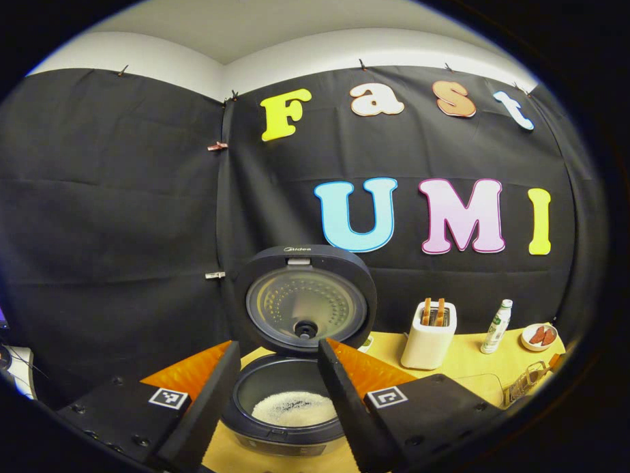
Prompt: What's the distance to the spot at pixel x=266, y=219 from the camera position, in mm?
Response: Approx. 921 millimeters.

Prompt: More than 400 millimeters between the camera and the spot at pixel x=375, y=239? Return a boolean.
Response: True

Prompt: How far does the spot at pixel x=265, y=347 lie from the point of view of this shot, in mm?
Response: Approx. 370 millimeters.

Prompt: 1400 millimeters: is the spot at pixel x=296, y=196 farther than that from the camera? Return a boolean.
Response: False

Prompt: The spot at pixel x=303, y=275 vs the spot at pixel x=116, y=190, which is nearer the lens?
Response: The spot at pixel x=303, y=275.

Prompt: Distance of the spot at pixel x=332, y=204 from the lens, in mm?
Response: Approx. 859 millimeters.

